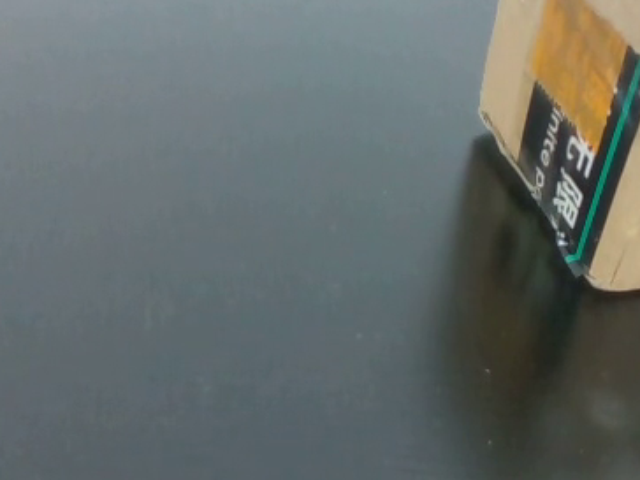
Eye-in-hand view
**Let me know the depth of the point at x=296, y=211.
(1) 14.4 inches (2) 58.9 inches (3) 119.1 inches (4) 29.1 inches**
(1) 14.4 inches

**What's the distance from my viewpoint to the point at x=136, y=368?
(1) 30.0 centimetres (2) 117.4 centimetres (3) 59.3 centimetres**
(1) 30.0 centimetres

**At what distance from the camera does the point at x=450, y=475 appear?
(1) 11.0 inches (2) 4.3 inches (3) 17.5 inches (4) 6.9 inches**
(1) 11.0 inches

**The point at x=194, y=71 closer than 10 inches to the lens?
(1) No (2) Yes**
(1) No

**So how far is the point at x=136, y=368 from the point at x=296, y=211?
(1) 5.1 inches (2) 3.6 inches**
(2) 3.6 inches

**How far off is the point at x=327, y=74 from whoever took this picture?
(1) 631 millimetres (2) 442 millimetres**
(2) 442 millimetres

